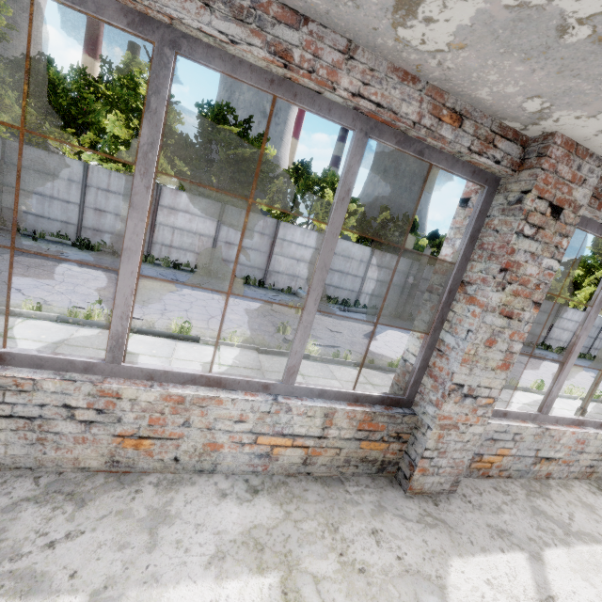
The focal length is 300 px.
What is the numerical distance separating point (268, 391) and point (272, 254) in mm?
14794

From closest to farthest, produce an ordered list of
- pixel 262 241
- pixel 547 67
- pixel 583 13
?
1. pixel 583 13
2. pixel 547 67
3. pixel 262 241

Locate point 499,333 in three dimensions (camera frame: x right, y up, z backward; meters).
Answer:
(1.68, -0.27, -2.55)

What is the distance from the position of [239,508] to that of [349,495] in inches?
38.3

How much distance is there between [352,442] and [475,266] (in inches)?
74.2

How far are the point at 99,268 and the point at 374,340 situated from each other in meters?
11.1

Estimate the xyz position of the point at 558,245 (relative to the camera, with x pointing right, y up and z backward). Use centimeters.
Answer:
(210, 45, -246)

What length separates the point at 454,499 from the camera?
9.57 ft

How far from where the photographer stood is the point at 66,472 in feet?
6.88

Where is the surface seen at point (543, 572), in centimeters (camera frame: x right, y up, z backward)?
(192, -216, -239)

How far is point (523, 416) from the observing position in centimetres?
343

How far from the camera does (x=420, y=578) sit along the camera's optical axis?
2072 millimetres

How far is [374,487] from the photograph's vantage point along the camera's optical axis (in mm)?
2770

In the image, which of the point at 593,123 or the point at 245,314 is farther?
the point at 245,314

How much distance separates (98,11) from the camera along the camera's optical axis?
1.59 meters

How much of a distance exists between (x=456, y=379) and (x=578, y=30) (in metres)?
2.24

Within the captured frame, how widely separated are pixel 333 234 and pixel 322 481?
7.01 ft

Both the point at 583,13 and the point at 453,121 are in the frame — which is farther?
the point at 453,121

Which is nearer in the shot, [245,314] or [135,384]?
[135,384]

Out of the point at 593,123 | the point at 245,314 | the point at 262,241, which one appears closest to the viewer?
the point at 593,123

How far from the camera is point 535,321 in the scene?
934 inches

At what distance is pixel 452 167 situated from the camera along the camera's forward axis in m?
2.37

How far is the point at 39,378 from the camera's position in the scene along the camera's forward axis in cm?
190
